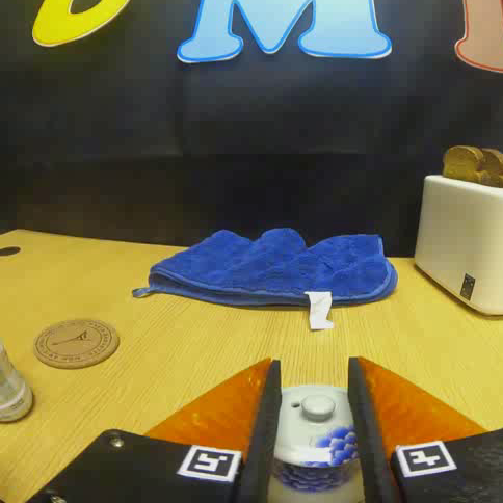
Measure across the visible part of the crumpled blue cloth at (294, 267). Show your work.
Physical size ≈ 28.3 cm
Opposite edges: (152, 267), (392, 267)
Size in the image = 392 − 152 = 240 px
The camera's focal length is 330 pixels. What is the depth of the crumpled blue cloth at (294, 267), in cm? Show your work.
Distance from the camera = focal length × physical size / size in the image = 330 × 28.3 / 240 = 38.9 cm
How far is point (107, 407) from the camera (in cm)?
16.0
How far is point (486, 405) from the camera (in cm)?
17.3
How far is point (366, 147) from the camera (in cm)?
52.8
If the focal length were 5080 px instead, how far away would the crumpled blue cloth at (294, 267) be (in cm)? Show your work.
Distance from the camera = focal length × physical size / size in the image = 5080 × 28.3 / 240 = 599.0 cm
